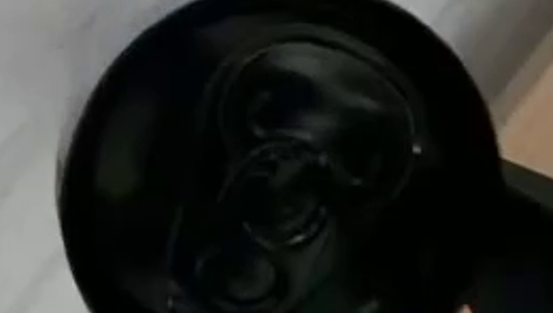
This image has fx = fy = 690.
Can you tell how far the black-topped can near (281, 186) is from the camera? 87 millimetres from the camera.
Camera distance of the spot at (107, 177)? Approximately 82 millimetres.
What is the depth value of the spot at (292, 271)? Somewhere near 90 millimetres.
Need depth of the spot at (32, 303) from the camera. I'd estimate 241 millimetres.
